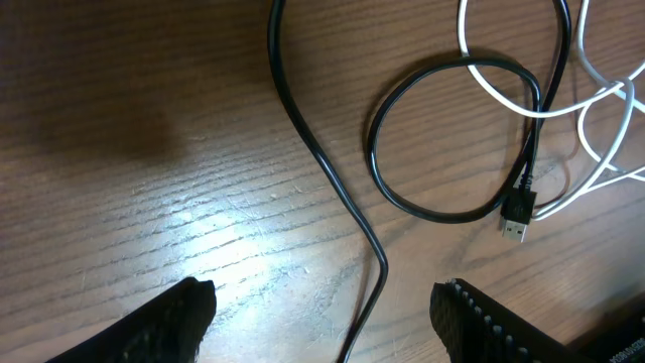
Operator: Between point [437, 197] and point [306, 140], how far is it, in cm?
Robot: roughly 8.9 cm
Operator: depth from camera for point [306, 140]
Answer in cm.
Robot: roughly 14.9 cm
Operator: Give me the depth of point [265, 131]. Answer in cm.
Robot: roughly 14.3 cm
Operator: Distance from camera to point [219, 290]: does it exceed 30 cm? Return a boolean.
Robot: false
